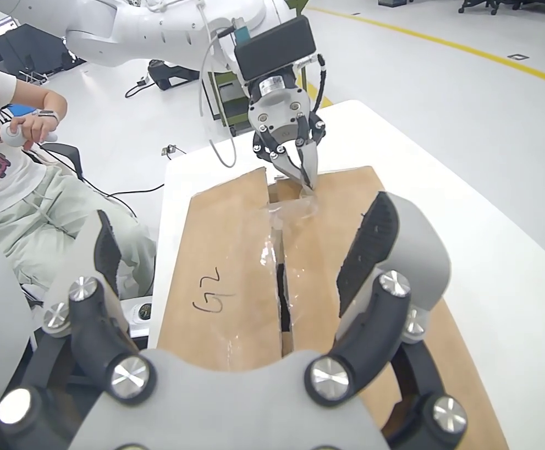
**For the spot at pixel <0, 329> and the spot at pixel <155, 356>, whose distance to the camera is larger? Tell me briefly.**
It would be the spot at pixel <0, 329>.

**In this picture, how far from the camera is the spot at pixel <47, 384>, in cm? Tell me briefly.**
It's 6.3 cm away.

**How far is the spot at pixel <0, 329> away from the spot at pixel <124, 76>, in cm? Tell me briefly.**
They're about 476.2 cm apart.

